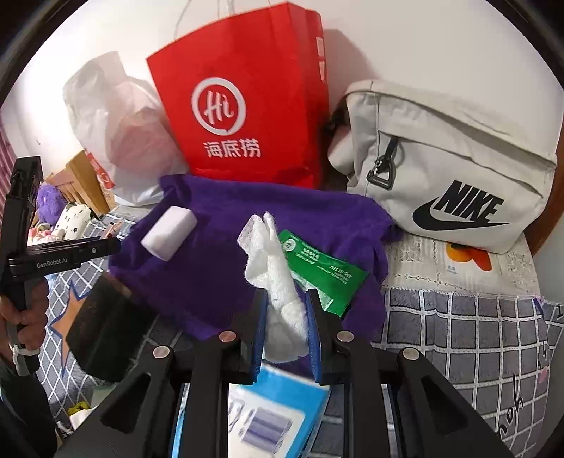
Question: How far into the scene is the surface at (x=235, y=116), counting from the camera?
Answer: 23.7 centimeters.

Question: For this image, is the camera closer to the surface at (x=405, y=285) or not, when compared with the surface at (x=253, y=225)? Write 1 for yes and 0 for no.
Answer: 0

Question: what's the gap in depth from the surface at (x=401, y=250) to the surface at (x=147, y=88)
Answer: 8.5 centimeters.

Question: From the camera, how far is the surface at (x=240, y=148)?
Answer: 27.3 centimeters.

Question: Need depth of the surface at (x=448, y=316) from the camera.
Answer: 17.7 centimeters.

